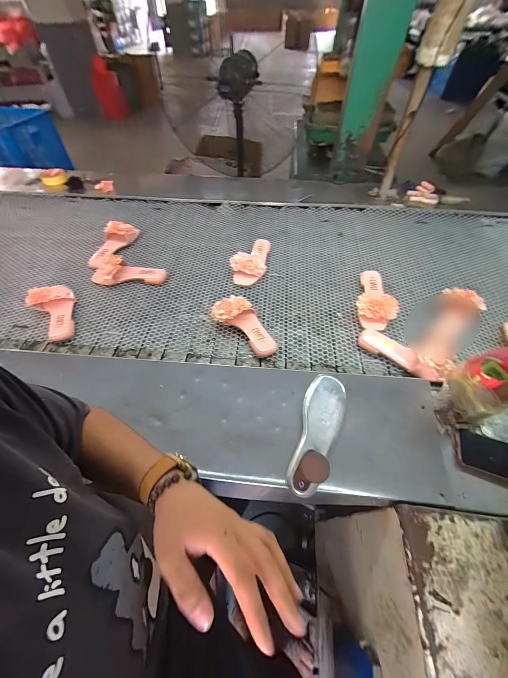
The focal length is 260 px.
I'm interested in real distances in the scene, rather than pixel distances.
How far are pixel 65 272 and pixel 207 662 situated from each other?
106.3 cm

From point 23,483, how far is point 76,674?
0.158m

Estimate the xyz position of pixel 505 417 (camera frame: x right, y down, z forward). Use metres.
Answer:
(0.545, 0.173, 0.573)

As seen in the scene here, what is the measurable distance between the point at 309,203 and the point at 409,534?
113.4cm

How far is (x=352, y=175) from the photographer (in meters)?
1.239

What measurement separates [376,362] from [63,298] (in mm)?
905

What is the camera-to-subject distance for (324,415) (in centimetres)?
54.0

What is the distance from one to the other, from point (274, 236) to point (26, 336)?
2.794ft

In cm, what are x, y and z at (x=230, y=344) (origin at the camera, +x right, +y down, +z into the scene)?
(-6.5, 1.7, 71.7)

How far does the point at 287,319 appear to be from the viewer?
79.2cm

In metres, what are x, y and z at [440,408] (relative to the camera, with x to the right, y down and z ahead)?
(0.413, 0.156, 0.583)

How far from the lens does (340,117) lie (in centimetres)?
116.0

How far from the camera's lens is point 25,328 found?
2.401 ft

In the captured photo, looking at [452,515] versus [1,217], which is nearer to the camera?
[452,515]

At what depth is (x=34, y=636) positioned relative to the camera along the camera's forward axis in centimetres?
18.5

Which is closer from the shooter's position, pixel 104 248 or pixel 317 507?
pixel 104 248

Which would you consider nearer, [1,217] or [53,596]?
[53,596]

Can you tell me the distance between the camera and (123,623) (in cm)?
24.3

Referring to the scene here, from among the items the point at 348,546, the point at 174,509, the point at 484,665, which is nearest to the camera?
the point at 174,509

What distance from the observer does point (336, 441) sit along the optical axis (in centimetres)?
52.0

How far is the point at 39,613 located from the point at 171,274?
2.682 ft

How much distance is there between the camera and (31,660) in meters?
0.179

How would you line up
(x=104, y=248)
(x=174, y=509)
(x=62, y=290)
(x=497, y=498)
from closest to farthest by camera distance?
(x=174, y=509) → (x=497, y=498) → (x=62, y=290) → (x=104, y=248)
